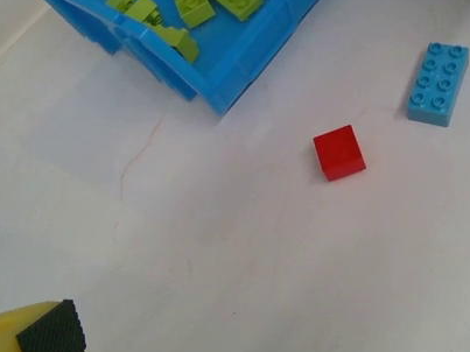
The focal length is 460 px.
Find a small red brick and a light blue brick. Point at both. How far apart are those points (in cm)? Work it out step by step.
Small red brick: at (338, 152), depth ≈ 34.5 cm
Light blue brick: at (437, 84), depth ≈ 35.1 cm
Offset across the image ≈ 9.3 cm
Depth offset = 35.1 − 34.5 = 0.6 cm
Distance = √(offset across the image² + depth offset²) = √(9.3² + 0.6²) = 9.3 cm
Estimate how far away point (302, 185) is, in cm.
36.8
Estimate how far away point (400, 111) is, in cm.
37.3
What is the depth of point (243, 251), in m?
0.358
